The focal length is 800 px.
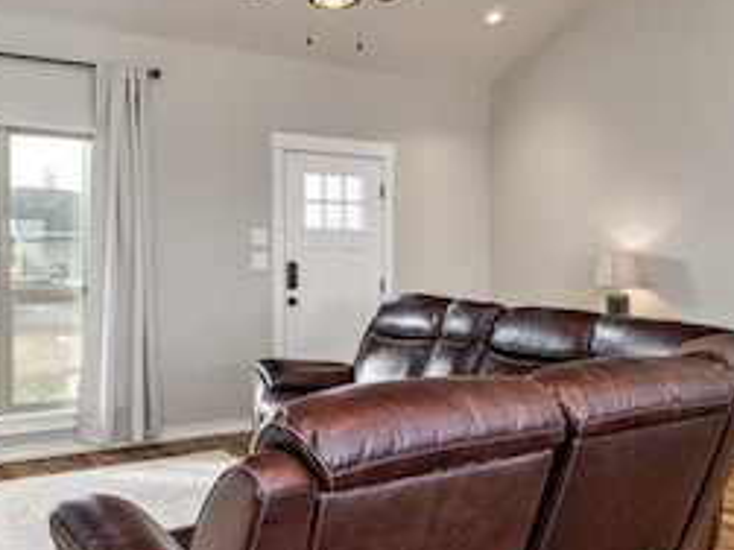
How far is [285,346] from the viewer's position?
223 inches

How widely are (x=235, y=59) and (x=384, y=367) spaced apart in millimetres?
2459

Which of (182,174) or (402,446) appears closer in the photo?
(402,446)

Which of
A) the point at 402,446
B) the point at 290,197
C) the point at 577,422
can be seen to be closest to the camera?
the point at 402,446

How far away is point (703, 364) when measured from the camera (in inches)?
79.5

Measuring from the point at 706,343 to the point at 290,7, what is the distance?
147 inches

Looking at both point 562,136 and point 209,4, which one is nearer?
point 209,4

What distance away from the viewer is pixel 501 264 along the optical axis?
676 cm

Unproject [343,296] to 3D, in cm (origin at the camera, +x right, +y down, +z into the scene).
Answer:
(-20, 16, 600)

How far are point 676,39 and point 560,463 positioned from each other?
4.53m

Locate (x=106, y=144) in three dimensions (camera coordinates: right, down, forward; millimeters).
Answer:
(-1617, -803, 4777)

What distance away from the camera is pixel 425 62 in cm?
625

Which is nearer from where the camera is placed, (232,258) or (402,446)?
(402,446)

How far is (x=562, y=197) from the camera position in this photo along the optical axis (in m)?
6.23

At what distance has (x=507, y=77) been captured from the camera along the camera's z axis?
21.9 feet

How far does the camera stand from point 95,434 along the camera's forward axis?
15.8 ft

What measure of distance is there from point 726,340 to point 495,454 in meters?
1.18

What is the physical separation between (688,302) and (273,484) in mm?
4710

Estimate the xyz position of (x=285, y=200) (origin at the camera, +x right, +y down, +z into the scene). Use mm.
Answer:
(-607, -536, 5647)

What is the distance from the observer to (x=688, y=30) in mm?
5356

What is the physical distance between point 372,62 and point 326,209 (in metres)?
1.18

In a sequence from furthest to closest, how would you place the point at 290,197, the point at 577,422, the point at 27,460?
the point at 290,197 → the point at 27,460 → the point at 577,422

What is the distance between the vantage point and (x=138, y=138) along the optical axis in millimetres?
4872
